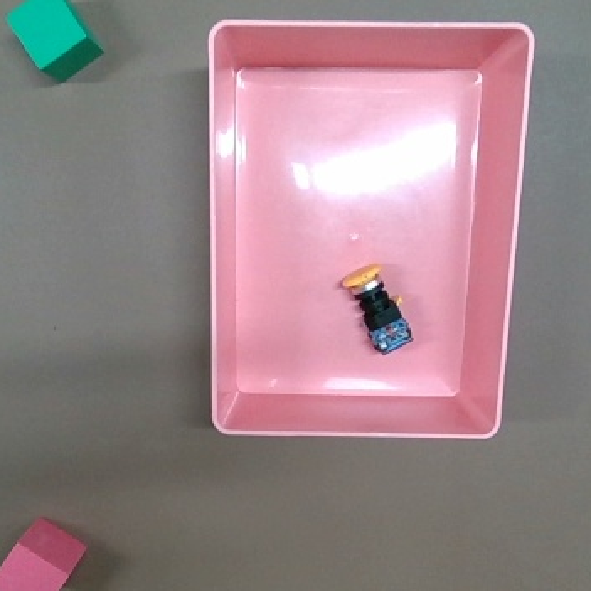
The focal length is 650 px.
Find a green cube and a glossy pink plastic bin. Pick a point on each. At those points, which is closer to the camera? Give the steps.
Green cube: at (47, 24), depth ≈ 52.6 cm
Glossy pink plastic bin: at (369, 140), depth ≈ 58.3 cm
Comparison: 52.6 < 58.3
Closer to the camera: green cube
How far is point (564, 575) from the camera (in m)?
0.681
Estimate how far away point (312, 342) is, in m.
0.631
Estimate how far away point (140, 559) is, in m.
0.691
